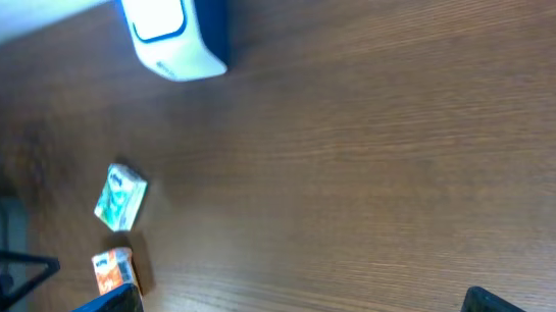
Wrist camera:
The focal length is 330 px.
1. Which way, right or left, would I slide the gripper in a photo edit to move it toward the barcode?
A: left
B: right
A
2. In the camera image, which side of the barcode, right or left, is the one farther from the gripper?
A: right
B: left
B
